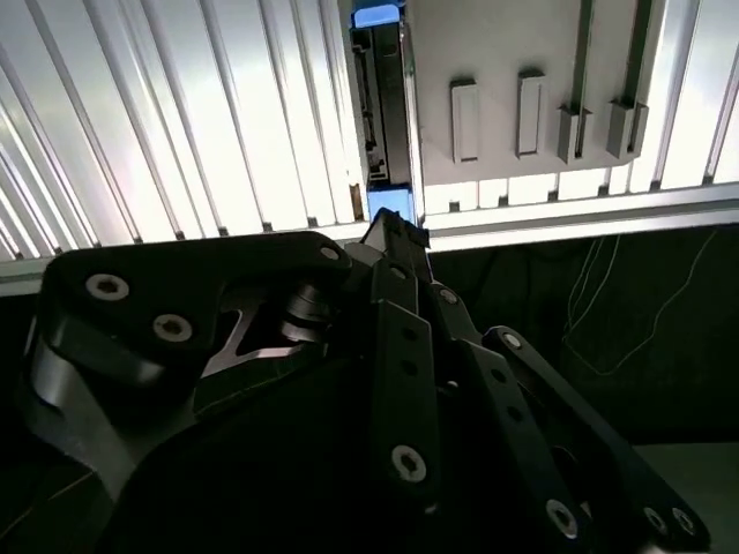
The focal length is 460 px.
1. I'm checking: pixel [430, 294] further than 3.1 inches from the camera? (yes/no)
yes
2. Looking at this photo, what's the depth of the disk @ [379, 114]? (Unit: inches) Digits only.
7.5
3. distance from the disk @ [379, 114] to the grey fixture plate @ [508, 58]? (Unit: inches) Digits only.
6.7
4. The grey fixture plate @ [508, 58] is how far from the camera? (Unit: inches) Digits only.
12.1
